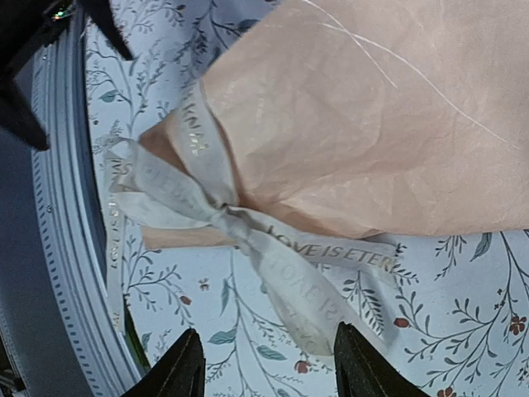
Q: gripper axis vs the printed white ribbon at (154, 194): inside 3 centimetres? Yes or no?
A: No.
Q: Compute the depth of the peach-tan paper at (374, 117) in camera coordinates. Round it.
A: About 13 centimetres from the camera.
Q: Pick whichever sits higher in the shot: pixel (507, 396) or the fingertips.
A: In the shot, the fingertips appear higher than pixel (507, 396).
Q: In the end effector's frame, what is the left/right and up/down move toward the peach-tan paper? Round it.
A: Move 5 centimetres right and 7 centimetres up to align with the peach-tan paper.
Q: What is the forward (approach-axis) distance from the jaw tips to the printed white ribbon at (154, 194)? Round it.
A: Still 10 centimetres.
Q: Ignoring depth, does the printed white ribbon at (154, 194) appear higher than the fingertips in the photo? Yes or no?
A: Yes.
